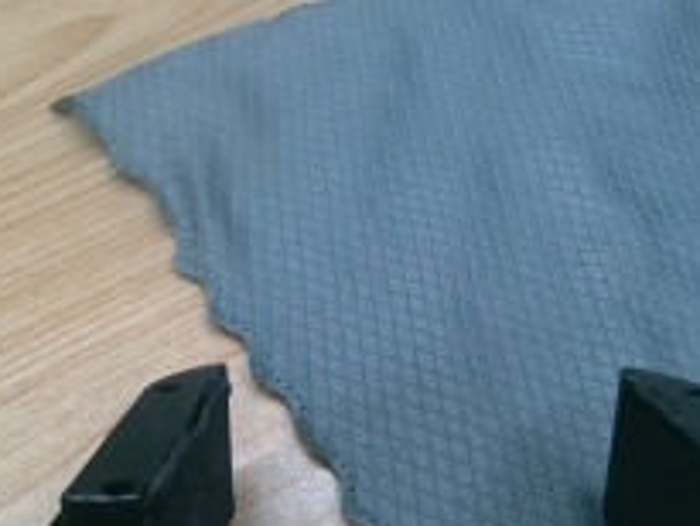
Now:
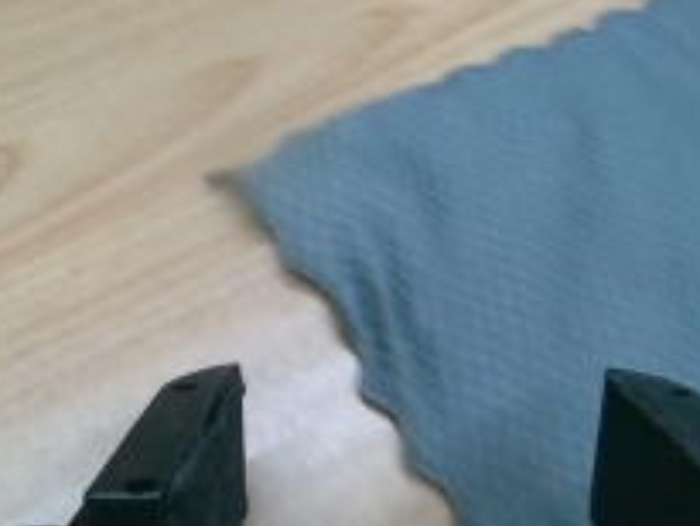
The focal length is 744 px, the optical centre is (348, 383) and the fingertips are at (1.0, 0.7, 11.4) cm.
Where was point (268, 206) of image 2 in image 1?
[102, 123]
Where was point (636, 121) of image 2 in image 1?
[454, 36]
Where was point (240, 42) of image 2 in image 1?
[97, 3]
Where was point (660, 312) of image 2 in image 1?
[462, 186]
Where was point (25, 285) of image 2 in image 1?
out of view
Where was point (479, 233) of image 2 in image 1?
[297, 135]
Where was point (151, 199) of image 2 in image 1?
[3, 130]
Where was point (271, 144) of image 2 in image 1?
[112, 74]
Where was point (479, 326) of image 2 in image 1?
[290, 207]
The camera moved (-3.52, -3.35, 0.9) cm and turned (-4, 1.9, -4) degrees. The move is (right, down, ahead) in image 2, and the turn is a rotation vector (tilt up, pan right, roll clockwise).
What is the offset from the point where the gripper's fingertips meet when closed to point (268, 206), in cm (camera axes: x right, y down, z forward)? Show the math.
Match in image 1: (102, 123)
Lens distortion: small
With the camera's turn undone = (102, 123) rotated by (4, -1.9, 4) degrees = (88, 41)
Disparity in x = 88 − 268 = -180 px
Pixels from centre = 88 − 348 = -260 px
Depth = (focal length × move right − pixels from centre × move ahead) ÷ disparity = (744 × (-3.52) − (-260) × 0.9) ÷ (-180) = (-2618.88 − (-234)) ÷ (-180) = -2384.88 ÷ (-180) = 13.2 cm
Right of the camera = (x − centre x) × depth ÷ focal length = (268 − 348) × 13.2 ÷ 744 = -1.4 cm
Down from the camera = (y − centre y) × depth ÷ focal length = (206 − 383) × 13.2 ÷ 744 = -3.1 cm
Offset = (right, down, depth) − fingertips = (-1.4, -3.1, 13.2) − (1.0, 0.7, 11.4) = (-2.4, -3.8, 1.8) cm
Would the fingertips close on that exact spot? no
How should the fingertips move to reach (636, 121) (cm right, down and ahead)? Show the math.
Match in image 1: (454, 36)
Lens distortion: small
With the camera's turn undone = (454, 36) rotated by (4, -1.9, 4) degrees = (459, -20)
Disparity in x = 459 − 636 = -177 px
Pixels from centre = 459 − 348 = 111 px
Depth = (focal length × move right − pixels from centre × move ahead) ÷ disparity = (744 × (-3.52) − 111 × 0.9) ÷ (-177) = (-2618.88 − 99.9) ÷ (-177) = -2718.78 ÷ (-177) = 15.4 cm
Right of the camera = (x − centre x) × depth ÷ focal length = (636 − 348) × 15.4 ÷ 744 = 6.0 cm
Down from the camera = (y − centre y) × depth ÷ focal length = (121 − 383) × 15.4 ÷ 744 = -5.4 cm
Offset = (right, down, depth) − fingertips = (6.0, -5.4, 15.4) − (1.0, 0.7, 11.4) = (5.0, -6.1, 4.0) cm
Would the fingertips close on that exact spot? no
